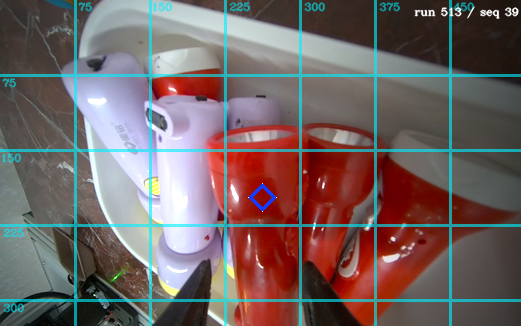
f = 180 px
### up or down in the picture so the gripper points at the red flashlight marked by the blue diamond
up

